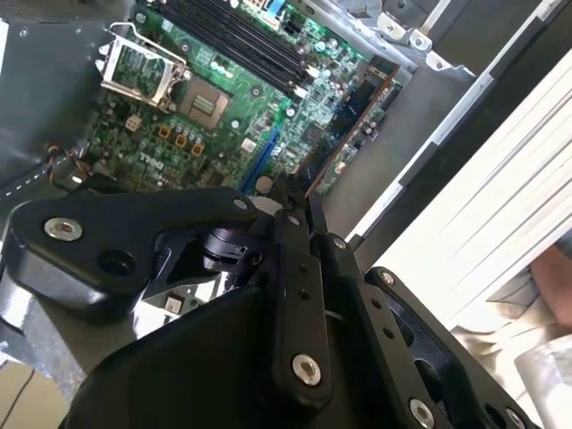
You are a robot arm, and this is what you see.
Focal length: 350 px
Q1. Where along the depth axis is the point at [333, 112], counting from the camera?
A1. roughly 13.8 inches

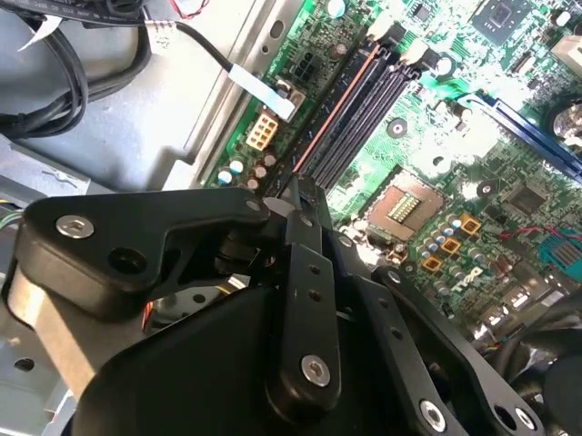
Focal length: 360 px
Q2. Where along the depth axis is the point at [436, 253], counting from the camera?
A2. roughly 10.0 inches

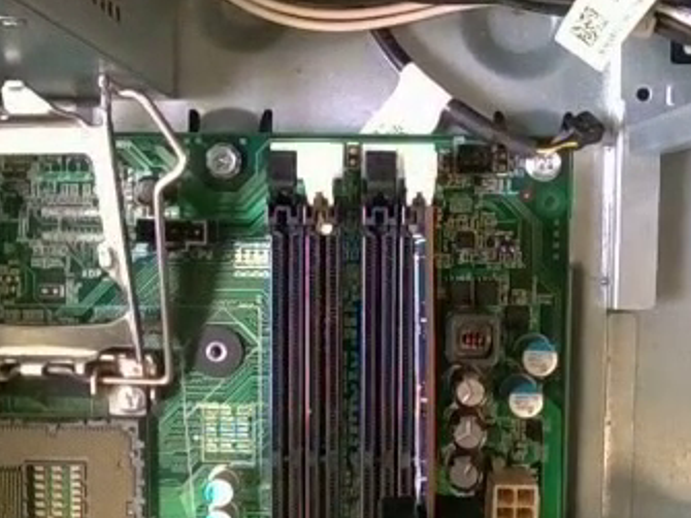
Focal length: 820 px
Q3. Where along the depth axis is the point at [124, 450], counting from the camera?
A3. roughly 7.4 inches

